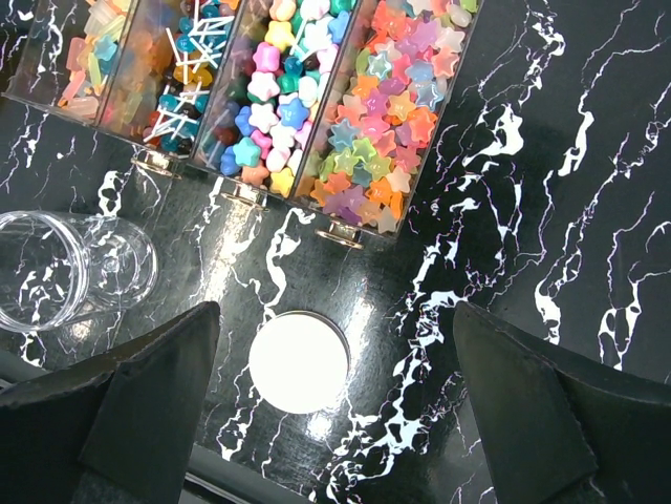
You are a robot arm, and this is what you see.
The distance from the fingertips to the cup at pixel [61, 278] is 33.8 centimetres.
